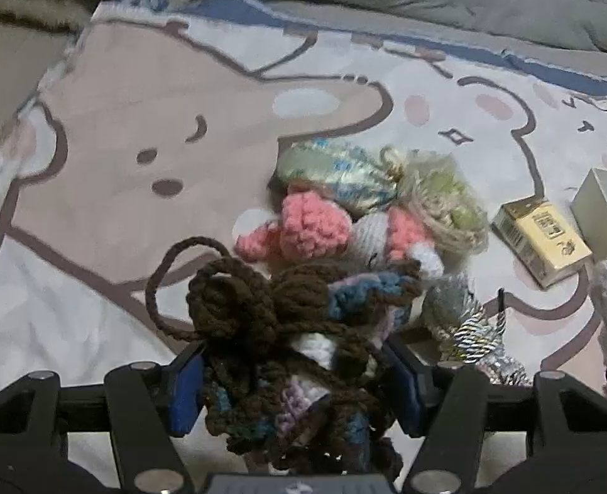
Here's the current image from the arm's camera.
Measured from the camera, the point at (344, 224) is 308mm away.
In camera coordinates, the point at (576, 250) has a depth of 333mm.
For the point at (518, 2) versus the point at (463, 185), closer to the camera is the point at (463, 185).
Seen from the camera, the point at (447, 255) lies at a depth of 306mm.
